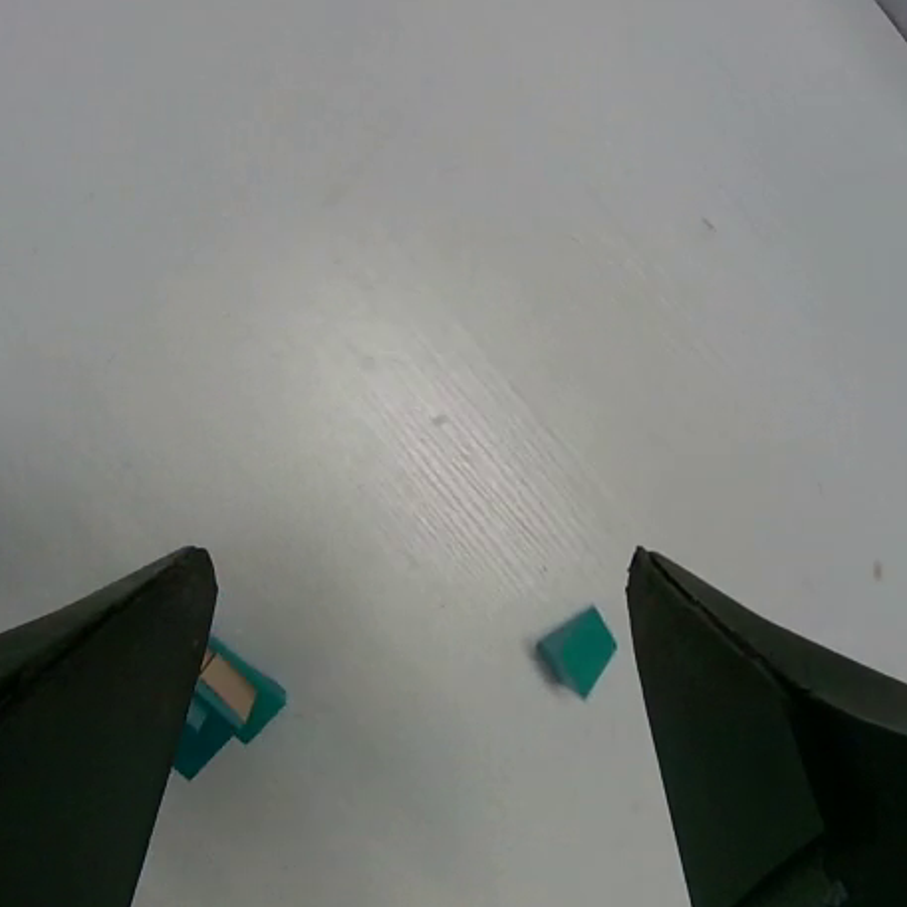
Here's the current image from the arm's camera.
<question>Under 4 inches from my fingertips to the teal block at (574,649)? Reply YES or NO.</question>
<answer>NO</answer>
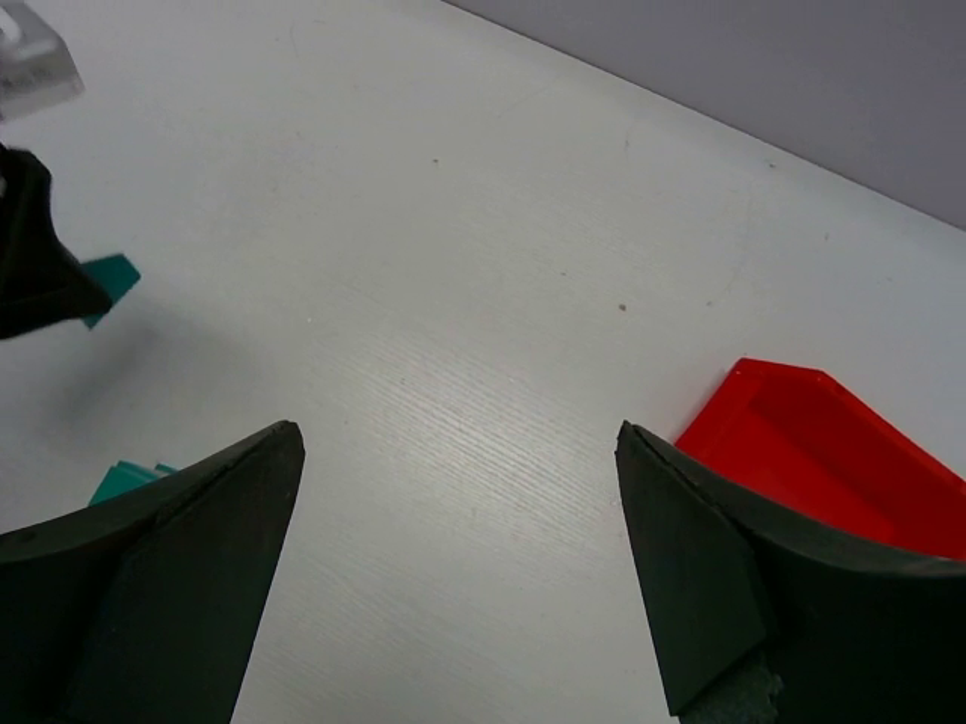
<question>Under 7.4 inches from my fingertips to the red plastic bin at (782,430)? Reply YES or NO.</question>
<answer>NO</answer>
